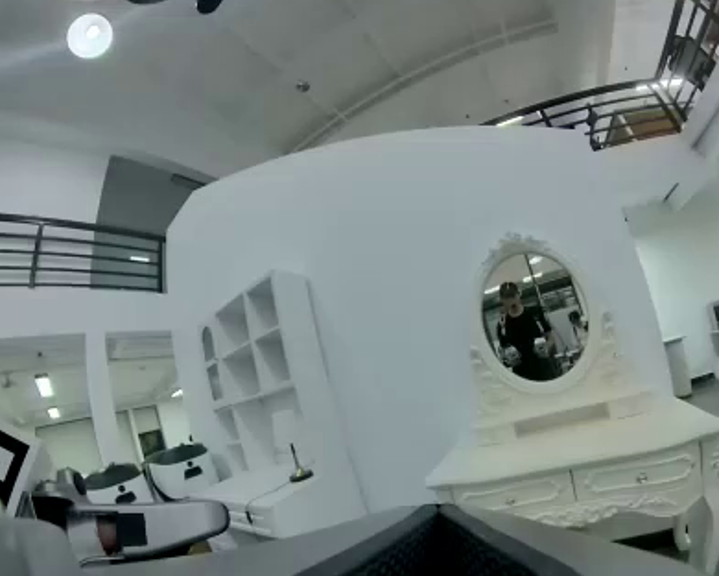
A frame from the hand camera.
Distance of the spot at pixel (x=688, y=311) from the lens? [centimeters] 192.0 cm
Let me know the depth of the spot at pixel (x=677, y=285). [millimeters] 2077 mm
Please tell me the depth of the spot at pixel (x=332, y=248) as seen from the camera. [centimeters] 166.6 cm
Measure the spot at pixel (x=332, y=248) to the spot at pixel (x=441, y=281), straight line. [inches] 27.3 in
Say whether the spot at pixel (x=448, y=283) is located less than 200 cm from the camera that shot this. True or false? true
